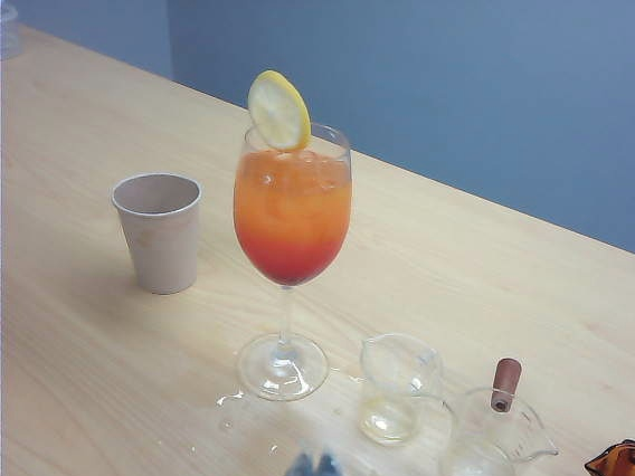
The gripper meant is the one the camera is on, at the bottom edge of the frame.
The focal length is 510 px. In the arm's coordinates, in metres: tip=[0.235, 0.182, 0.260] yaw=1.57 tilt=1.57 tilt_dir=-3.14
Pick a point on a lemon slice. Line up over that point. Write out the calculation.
Lemon slice: at (276, 106)
Where the gripper would land: below the image
Gap right in the image ≈ -0.053 m
Gap up in the image ≈ 0.267 m
Image right, in the arm's axes = (cos(yaw), sin(yaw)) = (cos(1.57), sin(1.57)) = (0.001, 1.000)
Image up, in the arm's axes = (-sin(yaw), cos(yaw)) = (-1.000, 0.001)
Move = gap right × image right + gap up × image up = -0.053 × (0.001, 1.000) + 0.267 × (-1.000, 0.001) = (-0.267, -0.053) m
Goal = tip + move = (0.235, 0.182) + (-0.267, -0.053) = (-0.032, 0.129) m
Length of the move = √((-0.267)² + (-0.053)²) = 0.272 m
Lined up to begin with (within 0.02 m)? 0.272 ≥ 0.02, so no
